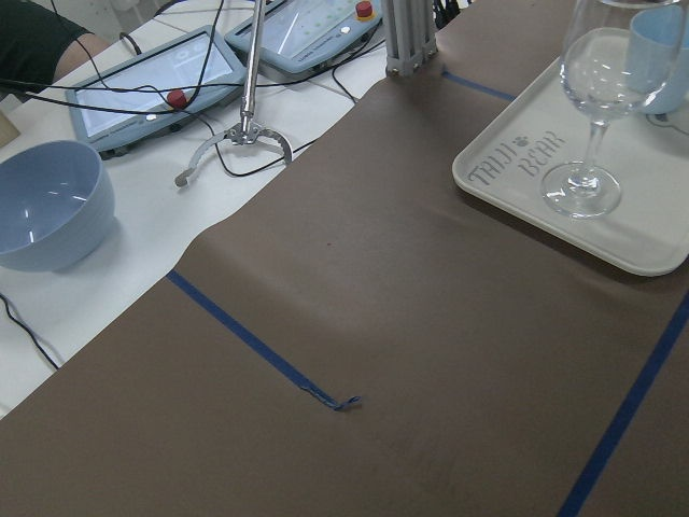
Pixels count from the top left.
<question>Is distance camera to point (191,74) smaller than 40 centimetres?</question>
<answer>nope</answer>
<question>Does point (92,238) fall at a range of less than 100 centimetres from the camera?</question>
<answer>yep</answer>
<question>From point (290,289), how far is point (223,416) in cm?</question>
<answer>roughly 12.8 centimetres</answer>
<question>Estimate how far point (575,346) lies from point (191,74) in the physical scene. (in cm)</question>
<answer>I get 74.9 centimetres.</answer>
